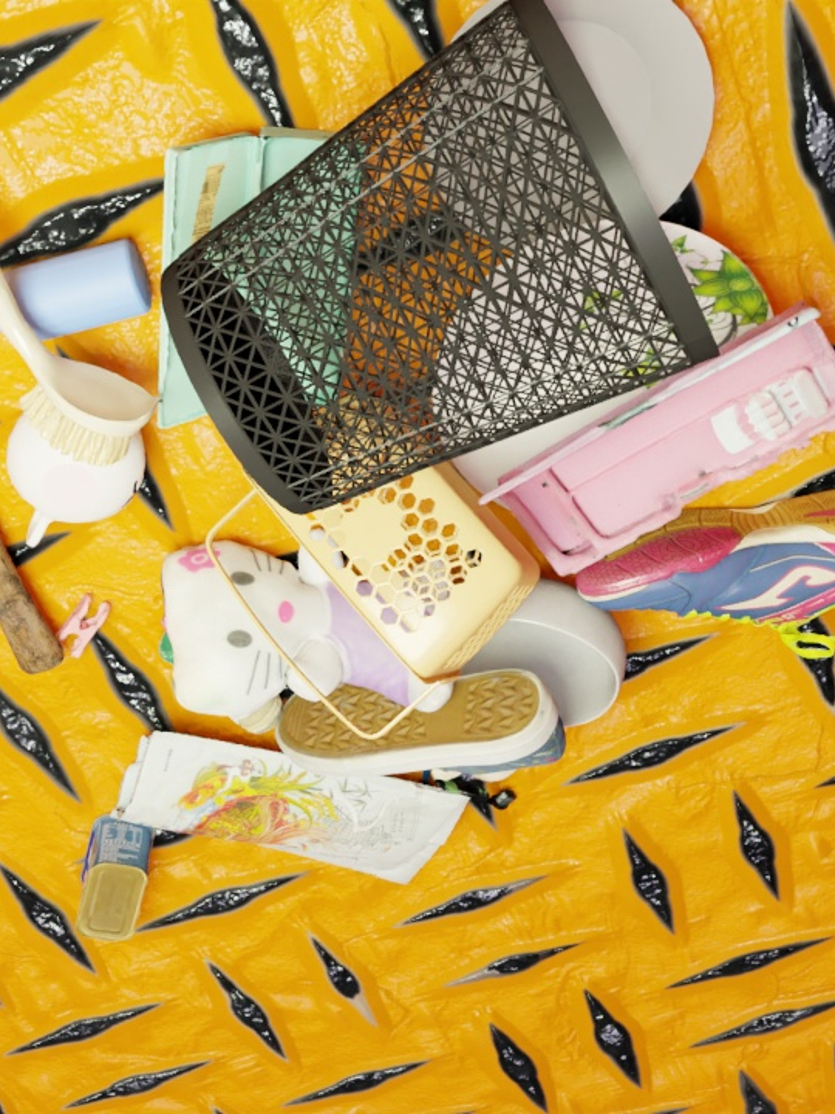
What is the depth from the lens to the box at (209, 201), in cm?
89.1
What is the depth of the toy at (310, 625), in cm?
101.8
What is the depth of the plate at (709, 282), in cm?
94.9
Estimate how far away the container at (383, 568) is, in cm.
93.0
